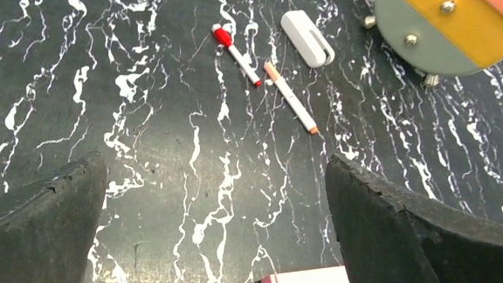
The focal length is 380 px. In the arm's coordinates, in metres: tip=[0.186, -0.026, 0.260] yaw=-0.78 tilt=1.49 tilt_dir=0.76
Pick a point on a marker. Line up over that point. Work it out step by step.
Marker: at (221, 35)
Spot straight below the gripper: (118, 279)
Offset right in the picture ≈ 0.094 m
Offset up in the picture ≈ 0.335 m
Picture right, in the arm's axes = (cos(yaw), sin(yaw)) = (cos(-0.78), sin(-0.78)) = (0.711, -0.703)
Picture up, in the arm's axes = (-sin(yaw), cos(yaw)) = (0.703, 0.711)
Move = offset right * picture right + offset up * picture up = 0.094 * (0.711, -0.703) + 0.335 * (0.703, 0.711) = (0.302, 0.172) m
Target = tip + move = (0.186, -0.026) + (0.302, 0.172) = (0.488, 0.146) m
Distance to move = sqrt(0.302^2 + 0.172^2) = 0.348 m
Lined up before moving (within 0.02 m)? 0.348 >= 0.02, so no
